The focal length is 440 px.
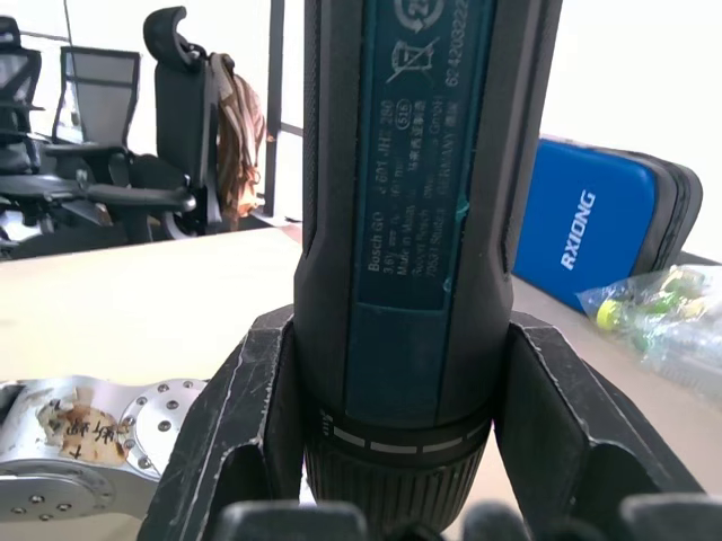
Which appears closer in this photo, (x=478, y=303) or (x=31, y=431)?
(x=478, y=303)

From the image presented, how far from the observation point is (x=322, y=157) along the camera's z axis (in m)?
0.06

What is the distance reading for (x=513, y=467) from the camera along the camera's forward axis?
0.07 meters

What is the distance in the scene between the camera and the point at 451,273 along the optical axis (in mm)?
61

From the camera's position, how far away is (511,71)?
5.6cm

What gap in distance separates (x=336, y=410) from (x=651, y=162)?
22.12 inches

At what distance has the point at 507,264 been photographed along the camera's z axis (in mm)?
66

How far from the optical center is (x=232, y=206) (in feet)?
4.63

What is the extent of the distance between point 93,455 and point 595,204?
544 mm

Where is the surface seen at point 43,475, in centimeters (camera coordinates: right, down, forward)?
(-13.2, 8.5, 18.1)

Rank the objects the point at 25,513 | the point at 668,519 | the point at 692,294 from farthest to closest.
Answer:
the point at 692,294, the point at 25,513, the point at 668,519

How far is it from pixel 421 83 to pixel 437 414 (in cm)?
4.9

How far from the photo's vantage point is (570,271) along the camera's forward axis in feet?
1.82

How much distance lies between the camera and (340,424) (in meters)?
0.07

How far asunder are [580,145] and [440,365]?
580 mm

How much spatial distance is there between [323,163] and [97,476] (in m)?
0.20

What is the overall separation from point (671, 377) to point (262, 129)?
51.38 inches

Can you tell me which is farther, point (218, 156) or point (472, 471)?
point (218, 156)

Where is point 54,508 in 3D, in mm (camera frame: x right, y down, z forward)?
(-132, 103, 188)

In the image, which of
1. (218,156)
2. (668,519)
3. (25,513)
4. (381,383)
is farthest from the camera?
(218,156)

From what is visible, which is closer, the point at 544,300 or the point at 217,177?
the point at 544,300

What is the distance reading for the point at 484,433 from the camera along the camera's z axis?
8.0cm

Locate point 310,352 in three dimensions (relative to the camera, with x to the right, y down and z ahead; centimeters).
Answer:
(-0.8, 1.4, 7.2)
